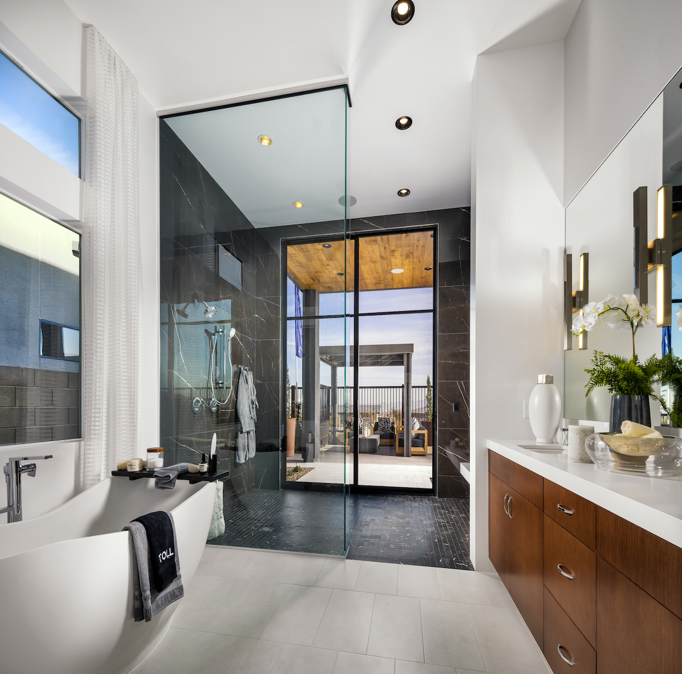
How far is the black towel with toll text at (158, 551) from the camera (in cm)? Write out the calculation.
Edge pixels: (150, 512), (171, 582)
Physical span ~ 27.8 cm
Span in the image = sqrt((171 - 150)**2 + (582 - 512)**2) = 73 px
Focal length ~ 390 px
Depth = focal length * physical span / span in the image = 390 * 27.8 / 73 = 148.5 cm
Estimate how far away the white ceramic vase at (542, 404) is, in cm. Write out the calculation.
Edge pixels: (545, 374), (545, 443)
Physical span ~ 38.9 cm
Span in the image = 443 - 374 = 69 px
Depth = focal length * physical span / span in the image = 390 * 38.9 / 69 = 219.9 cm
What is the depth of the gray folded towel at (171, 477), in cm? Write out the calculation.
Edge pixels: (153, 475), (188, 466)
Physical span ~ 19.1 cm
Span in the image = sqrt((188 - 153)**2 + (475 - 466)**2) = 36 px
Depth = focal length * physical span / span in the image = 390 * 19.1 / 36 = 206.9 cm
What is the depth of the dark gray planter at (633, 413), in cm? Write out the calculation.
Edge pixels: (609, 413), (650, 413)
Physical span ~ 16.3 cm
Span in the image = 650 - 609 = 41 px
Depth = focal length * physical span / span in the image = 390 * 16.3 / 41 = 155.0 cm
